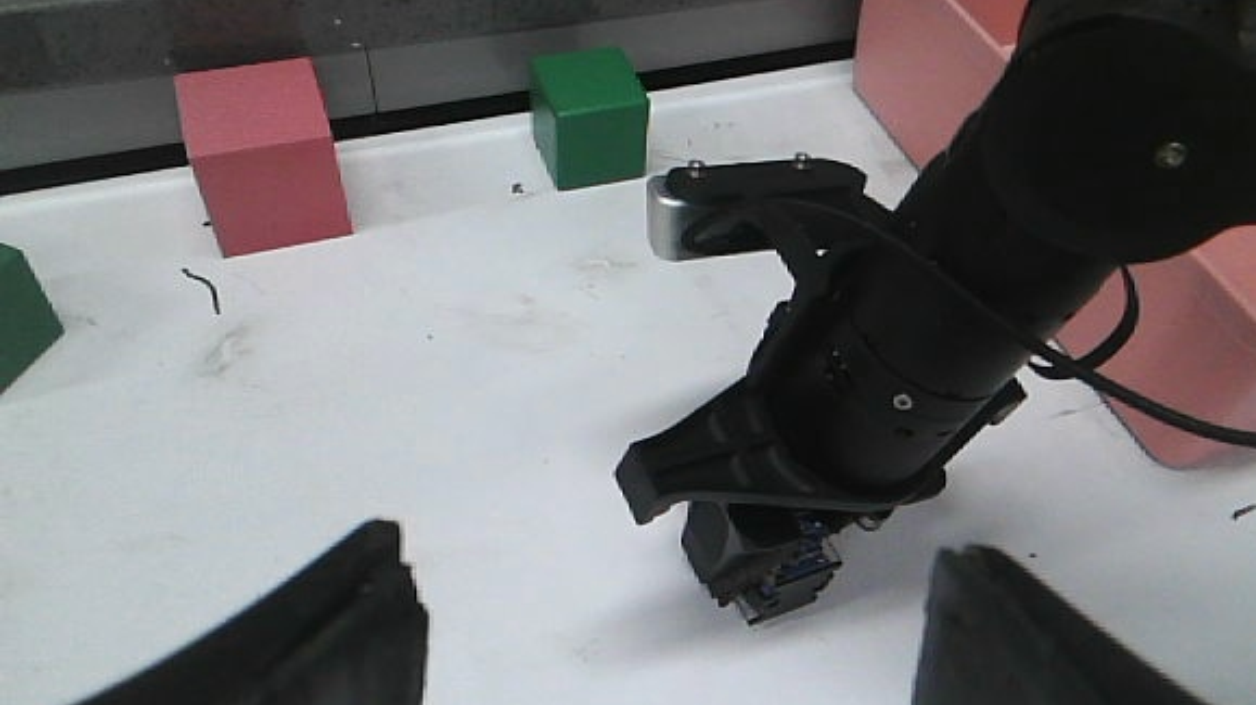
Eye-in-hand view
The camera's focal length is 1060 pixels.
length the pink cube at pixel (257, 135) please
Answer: 81 mm.
